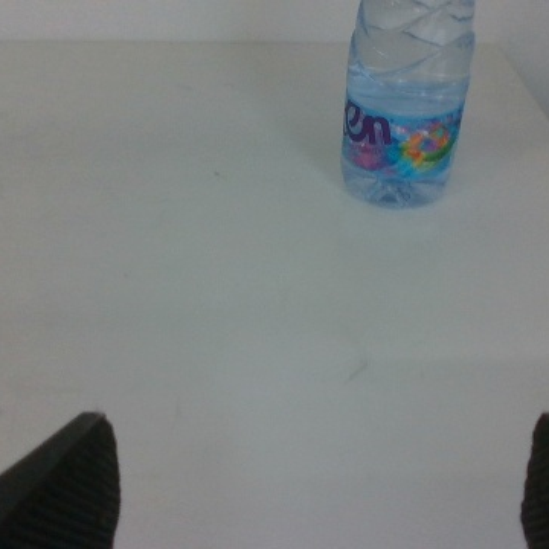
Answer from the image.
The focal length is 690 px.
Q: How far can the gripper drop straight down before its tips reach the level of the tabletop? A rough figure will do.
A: 5 inches
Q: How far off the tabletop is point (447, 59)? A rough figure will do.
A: 4 inches
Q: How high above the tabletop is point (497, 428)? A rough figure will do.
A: 0 inches
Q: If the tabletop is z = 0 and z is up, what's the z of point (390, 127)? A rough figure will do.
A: 2 inches
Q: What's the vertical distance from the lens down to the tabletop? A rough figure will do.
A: 9 inches
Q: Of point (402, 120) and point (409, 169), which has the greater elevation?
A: point (402, 120)
